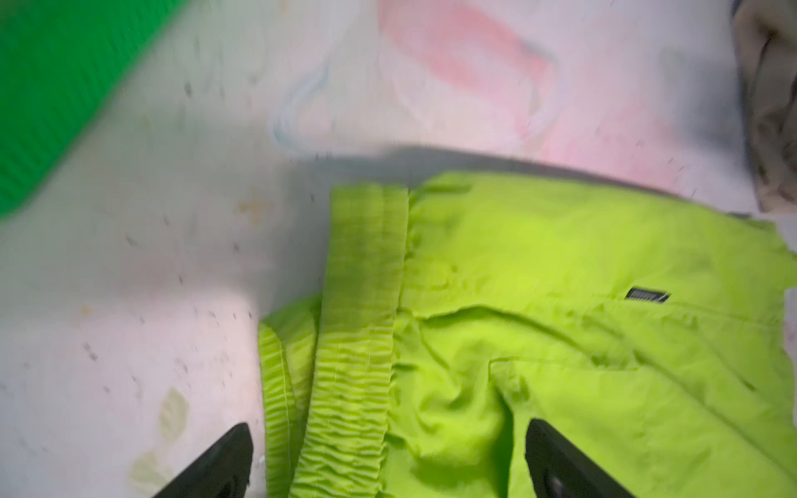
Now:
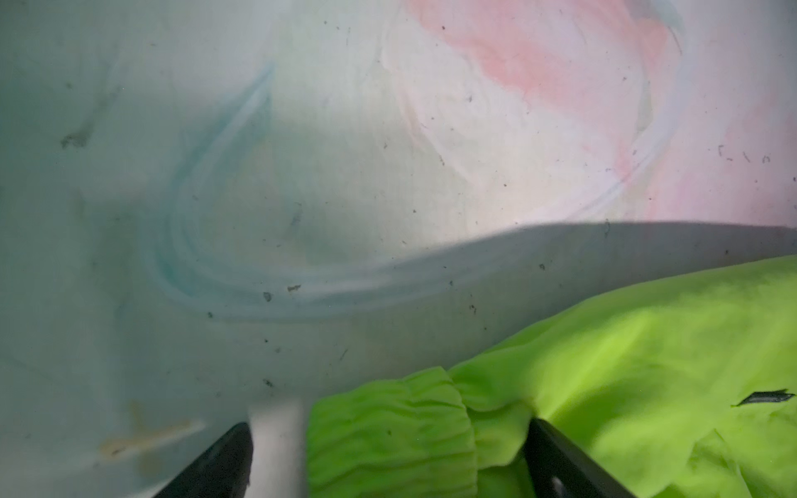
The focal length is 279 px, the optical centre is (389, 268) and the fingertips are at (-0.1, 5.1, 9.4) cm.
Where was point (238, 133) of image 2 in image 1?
[312, 85]
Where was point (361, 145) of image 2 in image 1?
[366, 98]
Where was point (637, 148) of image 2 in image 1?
[530, 122]
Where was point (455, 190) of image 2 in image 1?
[414, 125]
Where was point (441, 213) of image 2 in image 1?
[406, 135]
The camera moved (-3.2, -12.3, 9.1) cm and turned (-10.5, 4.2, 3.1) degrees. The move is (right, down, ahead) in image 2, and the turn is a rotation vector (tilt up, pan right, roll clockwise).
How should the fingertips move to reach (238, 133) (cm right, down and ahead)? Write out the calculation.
Match in image 1: (312, 85)
Lens distortion: small, but non-square pixels can throw off triangulation
Depth by eye ≈ 9.3 cm
Right of the camera ≈ -5.0 cm
Down from the camera ≈ -4.2 cm
From the fingertips = (right, down, depth) − fingertips = (-5.0, -4.2, 9.3) − (-0.1, 5.1, 9.4) = (-4.9, -9.3, -0.1) cm
Between the fingers? no
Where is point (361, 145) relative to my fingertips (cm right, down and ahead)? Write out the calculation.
Match in image 1: (366, 98)
Lens distortion: small, but non-square pixels can throw off triangulation
Depth by eye ≈ 10.7 cm
Right of the camera ≈ -1.1 cm
Down from the camera ≈ -4.4 cm
From the fingertips = (right, down, depth) − fingertips = (-1.1, -4.4, 10.7) − (-0.1, 5.1, 9.4) = (-1.0, -9.5, 1.3) cm
Between the fingers? no
